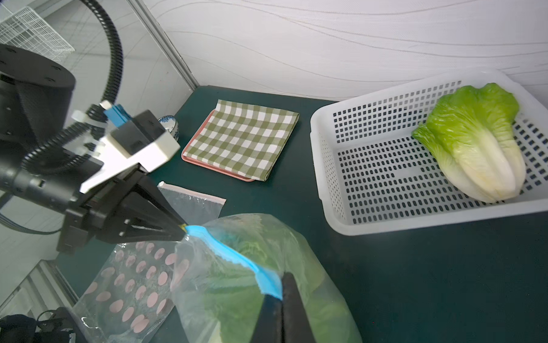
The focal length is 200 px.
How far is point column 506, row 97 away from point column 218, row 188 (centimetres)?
60.5 centimetres.
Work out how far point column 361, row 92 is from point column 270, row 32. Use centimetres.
28.7 centimetres.
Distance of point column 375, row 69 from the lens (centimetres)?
49.1 centimetres.
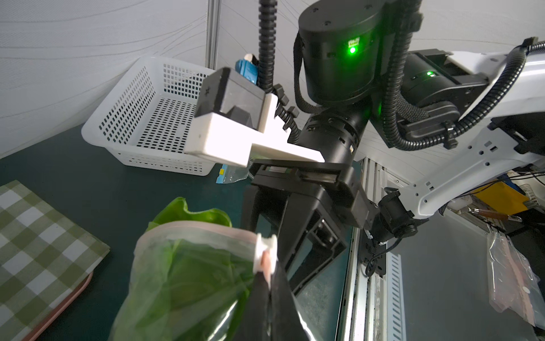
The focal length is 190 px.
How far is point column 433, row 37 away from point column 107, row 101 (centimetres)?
78.0 centimetres.
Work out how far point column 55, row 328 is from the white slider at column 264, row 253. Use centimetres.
38.4 centimetres.
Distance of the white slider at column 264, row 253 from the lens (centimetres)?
8.5 centimetres.
